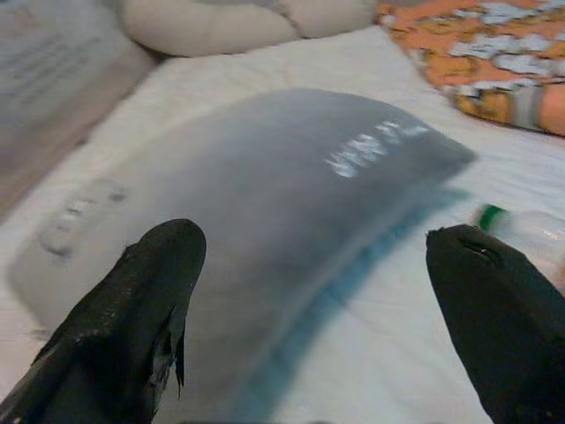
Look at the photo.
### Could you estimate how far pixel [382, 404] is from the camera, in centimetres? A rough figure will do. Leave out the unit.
27

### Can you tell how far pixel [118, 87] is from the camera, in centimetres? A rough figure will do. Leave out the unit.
89

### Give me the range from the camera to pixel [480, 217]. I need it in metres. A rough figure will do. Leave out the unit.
0.37

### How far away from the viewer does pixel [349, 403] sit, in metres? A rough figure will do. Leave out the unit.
0.27

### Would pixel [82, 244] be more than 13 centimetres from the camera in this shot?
Yes.

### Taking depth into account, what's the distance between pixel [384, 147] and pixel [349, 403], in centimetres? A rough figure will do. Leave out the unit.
21

